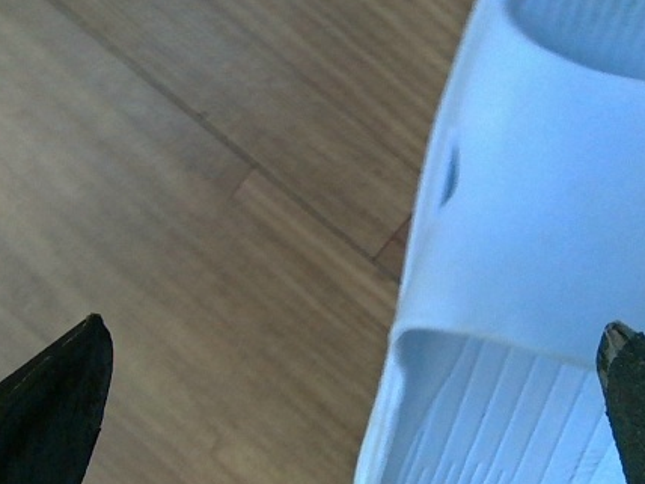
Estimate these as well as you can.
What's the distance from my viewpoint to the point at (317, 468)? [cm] 24.2 cm.
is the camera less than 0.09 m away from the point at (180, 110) No.
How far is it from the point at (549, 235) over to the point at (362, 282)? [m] 0.080 m.
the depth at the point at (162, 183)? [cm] 22.6 cm.
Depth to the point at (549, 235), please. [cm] 15.5 cm.
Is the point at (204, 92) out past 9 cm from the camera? Yes.
